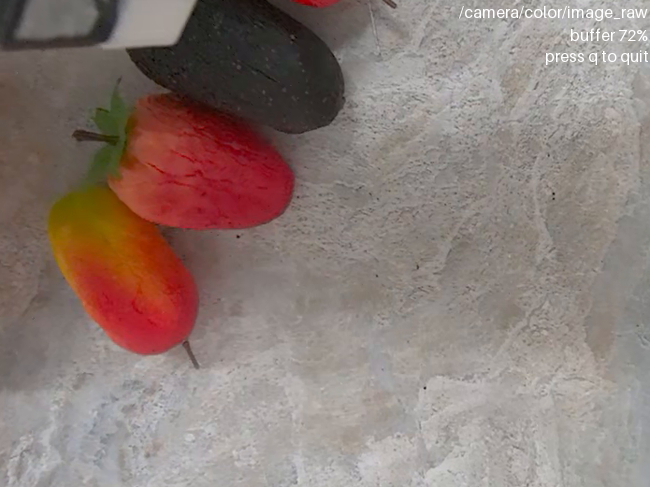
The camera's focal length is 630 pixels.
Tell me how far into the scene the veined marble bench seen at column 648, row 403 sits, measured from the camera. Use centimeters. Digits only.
29.2

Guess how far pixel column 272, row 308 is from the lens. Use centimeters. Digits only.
32.6

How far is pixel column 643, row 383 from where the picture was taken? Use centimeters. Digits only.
29.0

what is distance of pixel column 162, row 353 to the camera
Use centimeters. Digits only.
34.7

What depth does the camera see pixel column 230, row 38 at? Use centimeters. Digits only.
26.7

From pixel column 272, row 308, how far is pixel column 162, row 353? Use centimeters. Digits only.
6.4

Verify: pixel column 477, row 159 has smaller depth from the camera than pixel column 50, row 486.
Yes

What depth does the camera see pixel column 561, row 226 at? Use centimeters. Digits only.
27.8

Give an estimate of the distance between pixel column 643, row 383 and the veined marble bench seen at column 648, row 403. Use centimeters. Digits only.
1.1

